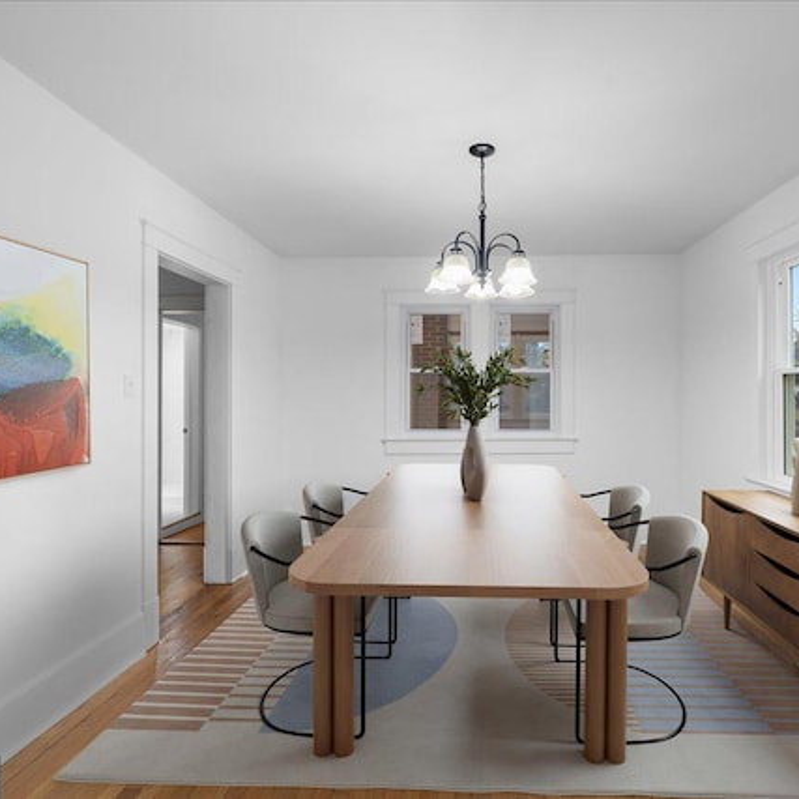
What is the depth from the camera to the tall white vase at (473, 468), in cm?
310.7
